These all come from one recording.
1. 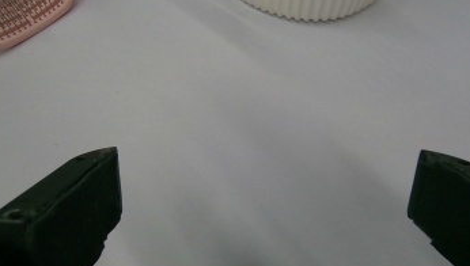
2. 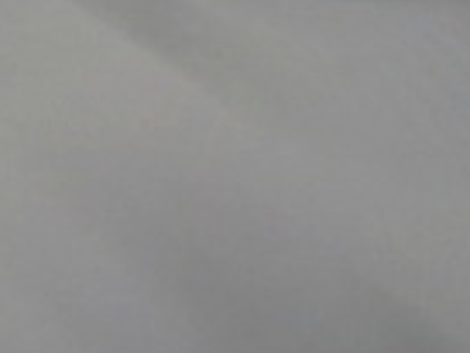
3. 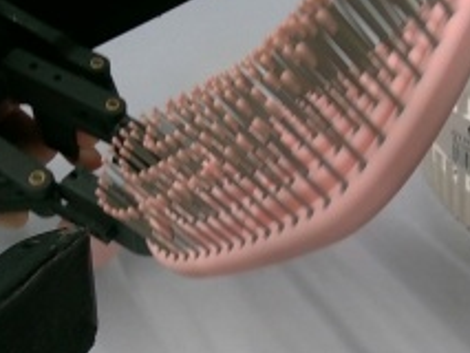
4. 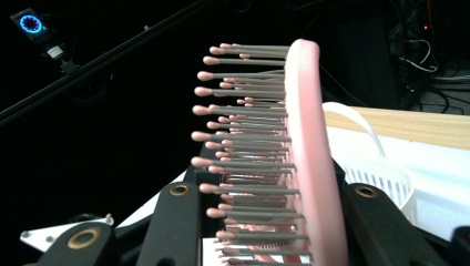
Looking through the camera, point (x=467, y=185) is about 270 mm away.
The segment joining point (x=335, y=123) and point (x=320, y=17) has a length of 921 mm.
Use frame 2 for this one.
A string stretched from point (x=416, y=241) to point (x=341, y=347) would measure 36 mm.
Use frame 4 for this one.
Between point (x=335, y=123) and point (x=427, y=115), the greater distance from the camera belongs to point (x=335, y=123).
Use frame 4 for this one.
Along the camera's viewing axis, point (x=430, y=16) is 1302 mm out.
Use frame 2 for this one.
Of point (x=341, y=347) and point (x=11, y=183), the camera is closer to point (x=341, y=347).
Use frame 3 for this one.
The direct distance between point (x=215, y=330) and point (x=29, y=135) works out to 123 mm.
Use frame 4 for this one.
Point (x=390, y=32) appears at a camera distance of 1169 mm.
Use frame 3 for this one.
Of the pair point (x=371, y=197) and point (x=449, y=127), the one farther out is point (x=449, y=127).
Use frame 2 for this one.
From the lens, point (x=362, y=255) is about 186 mm away.
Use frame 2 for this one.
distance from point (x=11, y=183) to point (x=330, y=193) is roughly 84 mm
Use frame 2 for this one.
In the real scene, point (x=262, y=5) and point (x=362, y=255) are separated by 100 mm, point to point.
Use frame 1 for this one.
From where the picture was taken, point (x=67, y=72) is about 220 mm away.
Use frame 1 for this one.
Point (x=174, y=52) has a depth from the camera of 226 mm.
